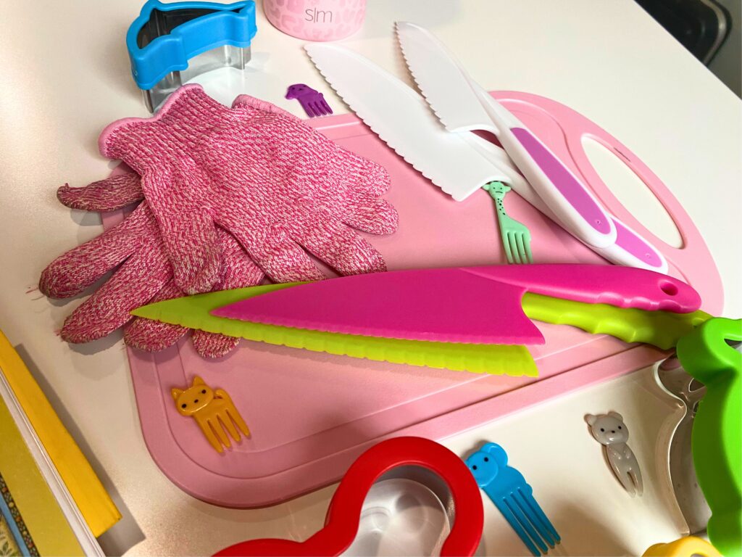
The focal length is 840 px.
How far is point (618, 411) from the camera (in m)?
0.404
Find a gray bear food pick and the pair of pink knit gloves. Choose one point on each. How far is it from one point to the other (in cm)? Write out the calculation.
Gray bear food pick: at (617, 450), depth ≈ 39.1 cm
Pair of pink knit gloves: at (214, 213), depth ≈ 40.4 cm
Gap across the image ≈ 22.0 cm
Depth gap = 40.4 - 39.1 = 1.3 cm
Total distance = √(gap across the image² + depth gap²) = √(22.0² + 1.3²) = 22.0 cm
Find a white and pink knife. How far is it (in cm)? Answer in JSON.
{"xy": [466, 145], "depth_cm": 48.0}
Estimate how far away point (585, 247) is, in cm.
45.6
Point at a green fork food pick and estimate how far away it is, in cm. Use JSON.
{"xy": [510, 227], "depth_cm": 45.2}
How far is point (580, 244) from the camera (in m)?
0.457
